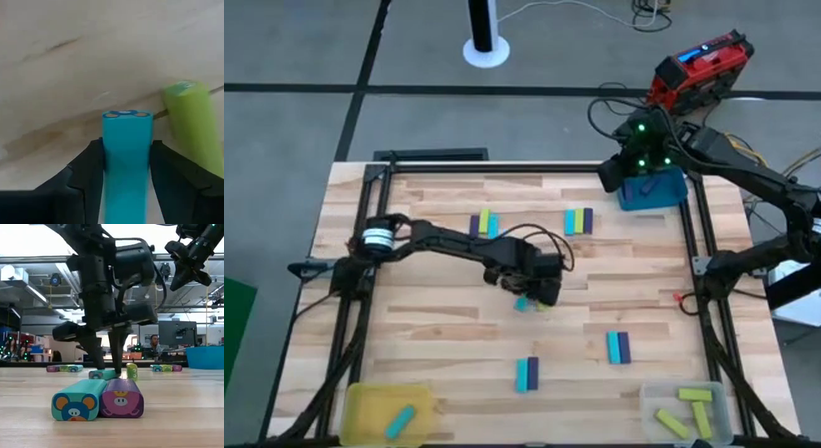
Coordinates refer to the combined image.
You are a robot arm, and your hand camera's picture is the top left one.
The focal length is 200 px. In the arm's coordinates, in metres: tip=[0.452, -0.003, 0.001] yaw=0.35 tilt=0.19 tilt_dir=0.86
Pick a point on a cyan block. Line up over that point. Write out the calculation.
Cyan block: at (125, 140)
Going straight down, the gripper lands at: (127, 149)
Gap right in the image ≈ -0.005 m
Gap up in the image ≈ 0.010 m
Image right, in the arm's axes = (cos(yaw), sin(yaw)) = (cos(0.35), sin(0.35)) = (0.939, 0.343)
Image up, in the arm's axes = (-sin(yaw), cos(yaw)) = (-0.343, 0.939)
Move = gap right × image right + gap up × image up = -0.005 × (0.939, 0.343) + 0.010 × (-0.343, 0.939) = (-0.008, 0.008) m
Goal = tip + move = (0.452, -0.003) + (-0.008, 0.008) = (0.444, 0.005) m
Length of the move = √((-0.008)² + 0.008²) = 0.011 m
Lined up before the move (within 0.02 m)? 0.011 < 0.02, so yes
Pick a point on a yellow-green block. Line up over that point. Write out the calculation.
Yellow-green block: at (194, 124)
Going straight down, the gripper lands at: (127, 149)
Gap right in the image ≈ 0.029 m
Gap up in the image ≈ 0.017 m
Image right, in the arm's axes = (cos(yaw), sin(yaw)) = (cos(0.35), sin(0.35)) = (0.939, 0.343)
Image up, in the arm's axes = (-sin(yaw), cos(yaw)) = (-0.343, 0.939)
Move = gap right × image right + gap up × image up = 0.029 × (0.939, 0.343) + 0.017 × (-0.343, 0.939) = (0.021, 0.026) m
Goal = tip + move = (0.452, -0.003) + (0.021, 0.026) = (0.473, 0.023) m
Length of the move = √(0.021² + 0.026²) = 0.033 m
Lined up before the move (within 0.02 m)? 0.033 ≥ 0.02, so no
